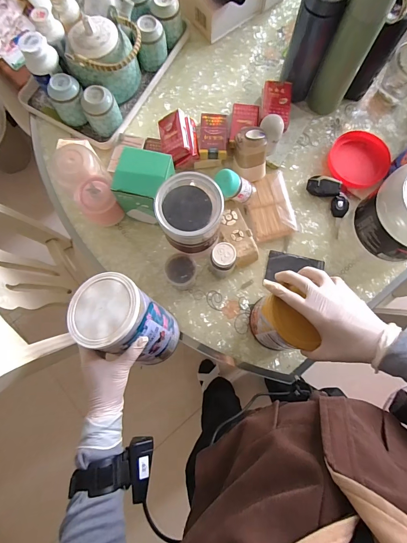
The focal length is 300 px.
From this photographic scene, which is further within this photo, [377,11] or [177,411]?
[177,411]

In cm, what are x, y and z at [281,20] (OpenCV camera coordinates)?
(17.6, -56.9, 68.4)

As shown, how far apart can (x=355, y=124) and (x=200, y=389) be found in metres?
1.047

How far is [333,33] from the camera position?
50.2 centimetres

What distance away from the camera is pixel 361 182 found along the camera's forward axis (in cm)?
59.6

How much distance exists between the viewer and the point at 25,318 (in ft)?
1.813

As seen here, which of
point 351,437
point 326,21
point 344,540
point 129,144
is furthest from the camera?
point 129,144

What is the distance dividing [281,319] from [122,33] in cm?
60.6

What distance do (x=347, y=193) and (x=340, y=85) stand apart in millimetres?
204

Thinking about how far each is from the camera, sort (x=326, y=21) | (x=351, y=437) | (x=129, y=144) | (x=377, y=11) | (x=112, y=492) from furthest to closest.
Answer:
1. (x=129, y=144)
2. (x=326, y=21)
3. (x=377, y=11)
4. (x=112, y=492)
5. (x=351, y=437)

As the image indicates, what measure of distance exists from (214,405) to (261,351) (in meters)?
0.650

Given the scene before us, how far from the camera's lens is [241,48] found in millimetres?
676

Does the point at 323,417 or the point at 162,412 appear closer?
the point at 323,417

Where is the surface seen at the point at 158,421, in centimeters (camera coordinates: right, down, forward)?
(-17.3, 58.2, 115.8)

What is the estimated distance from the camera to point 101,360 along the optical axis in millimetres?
409

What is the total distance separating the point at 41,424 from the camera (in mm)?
1346

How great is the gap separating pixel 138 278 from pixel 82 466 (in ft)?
1.021

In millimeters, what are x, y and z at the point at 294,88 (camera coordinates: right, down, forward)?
(184, -370, 611)

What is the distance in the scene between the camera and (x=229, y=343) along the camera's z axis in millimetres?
557

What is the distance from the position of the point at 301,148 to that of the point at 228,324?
394mm

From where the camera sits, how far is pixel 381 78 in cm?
63.1

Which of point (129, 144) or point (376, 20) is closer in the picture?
point (376, 20)

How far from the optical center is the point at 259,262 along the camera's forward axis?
0.577 metres
